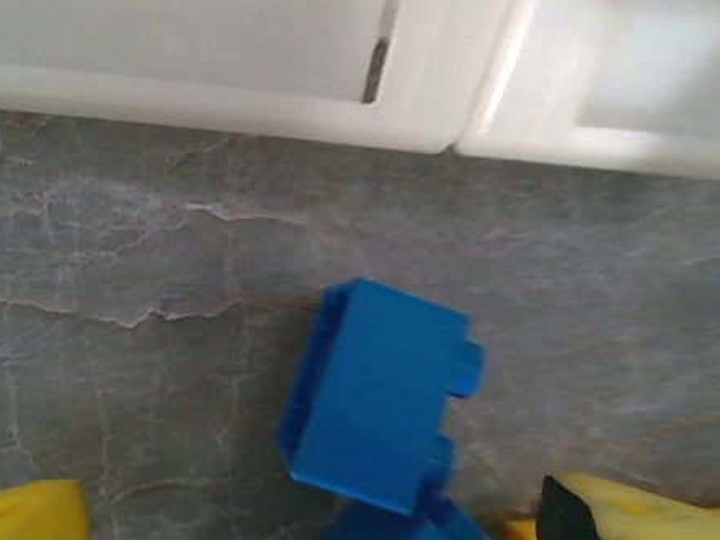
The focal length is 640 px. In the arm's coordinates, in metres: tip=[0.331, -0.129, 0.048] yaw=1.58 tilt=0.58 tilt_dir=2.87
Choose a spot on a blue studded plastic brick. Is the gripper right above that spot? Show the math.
Blue studded plastic brick: pixel (389, 356)
Spot straight below the gripper: (280, 467)
Gap right in the picture ≈ 0.012 m
Gap up in the picture ≈ 0.022 m
Picture right, in the arm's axes = (cos(yaw), sin(yaw)) = (cos(1.58), sin(1.58)) = (-0.009, 1.000)
Picture up, in the arm's axes = (-sin(yaw), cos(yaw)) = (-1.000, -0.009)
Move = gap right × picture right + gap up × picture up = 0.012 × (-0.009, 1.000) + 0.022 × (-1.000, -0.009) = (-0.022, 0.012) m
Target = tip + move = (0.331, -0.129) + (-0.022, 0.012) = (0.309, -0.117) m
Length of the move = √((-0.022)² + 0.012²) = 0.025 m
Lined up (within 0.02 m)? 0.025 ≥ 0.02, so no
